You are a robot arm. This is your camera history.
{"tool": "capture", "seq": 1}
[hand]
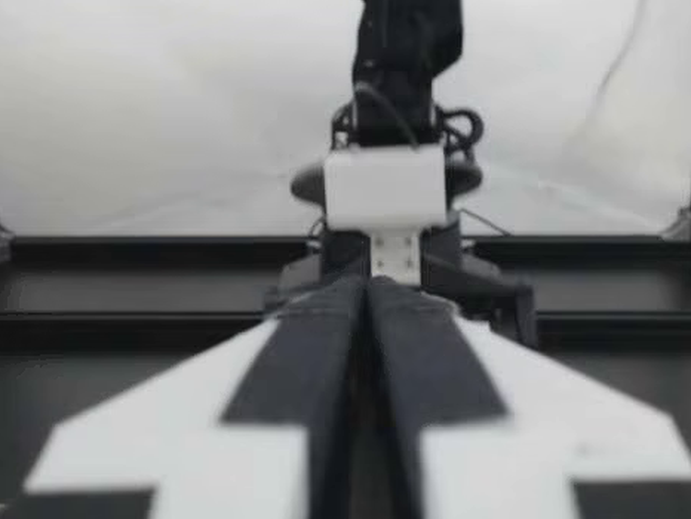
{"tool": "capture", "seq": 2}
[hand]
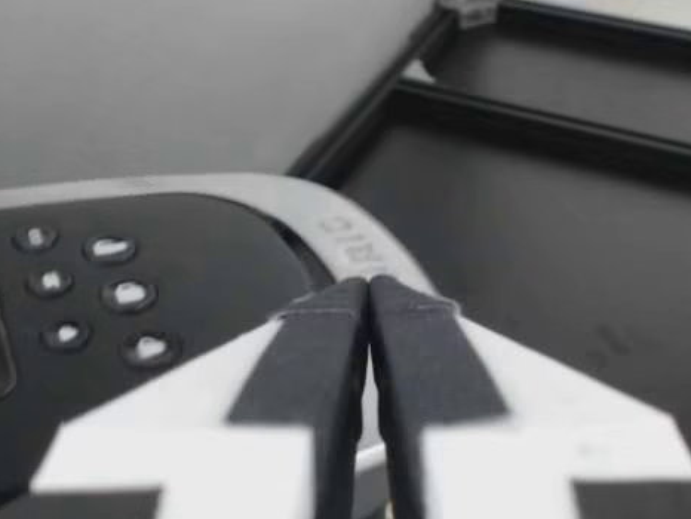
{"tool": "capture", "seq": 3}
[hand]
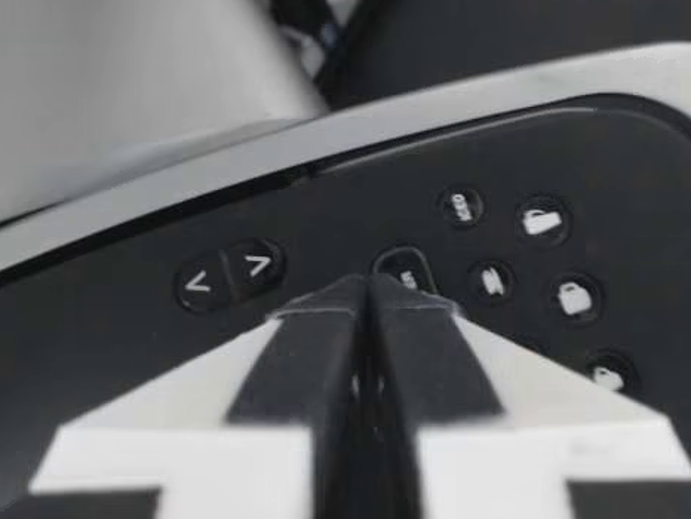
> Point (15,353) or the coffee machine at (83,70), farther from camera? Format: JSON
{"result": "coffee machine at (83,70)"}
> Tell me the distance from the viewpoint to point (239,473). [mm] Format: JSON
{"result_mm": 63}
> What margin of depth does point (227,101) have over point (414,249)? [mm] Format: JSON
{"result_mm": 36}
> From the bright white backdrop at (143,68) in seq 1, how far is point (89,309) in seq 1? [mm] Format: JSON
{"result_mm": 234}
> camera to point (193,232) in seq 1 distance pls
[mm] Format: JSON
{"result_mm": 937}
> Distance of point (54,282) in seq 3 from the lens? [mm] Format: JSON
{"result_mm": 188}
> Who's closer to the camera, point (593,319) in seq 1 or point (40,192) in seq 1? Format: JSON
{"result": "point (593,319) in seq 1"}
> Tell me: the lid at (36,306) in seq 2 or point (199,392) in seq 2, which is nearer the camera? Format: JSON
{"result": "point (199,392) in seq 2"}
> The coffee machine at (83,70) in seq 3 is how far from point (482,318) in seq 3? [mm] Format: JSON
{"result_mm": 113}
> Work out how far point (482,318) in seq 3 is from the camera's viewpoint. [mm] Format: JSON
{"result_mm": 178}
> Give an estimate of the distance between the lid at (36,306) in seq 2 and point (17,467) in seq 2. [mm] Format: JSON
{"result_mm": 37}
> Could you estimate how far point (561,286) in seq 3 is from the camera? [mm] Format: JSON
{"result_mm": 177}
